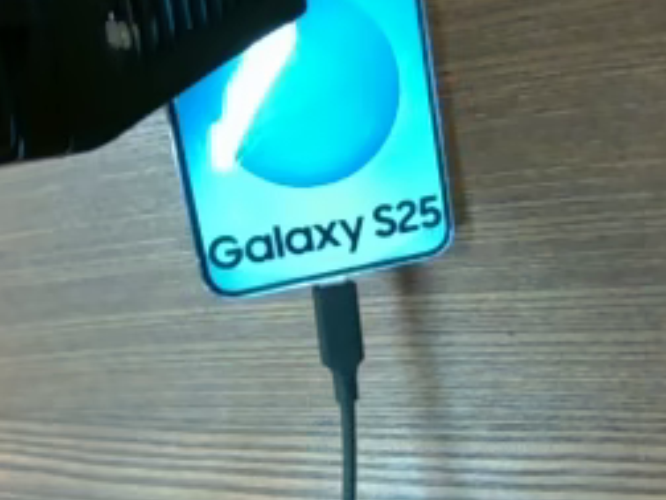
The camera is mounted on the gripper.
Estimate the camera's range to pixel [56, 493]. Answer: About 34.7 centimetres from the camera.
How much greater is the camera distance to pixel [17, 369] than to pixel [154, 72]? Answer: Looks like 16.1 centimetres.
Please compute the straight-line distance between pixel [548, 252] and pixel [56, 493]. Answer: That's roughly 22.5 centimetres.
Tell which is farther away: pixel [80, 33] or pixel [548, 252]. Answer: That's pixel [548, 252].
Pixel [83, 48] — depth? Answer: 16.0 centimetres from the camera.
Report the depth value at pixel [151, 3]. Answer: The camera is 17.9 centimetres from pixel [151, 3].
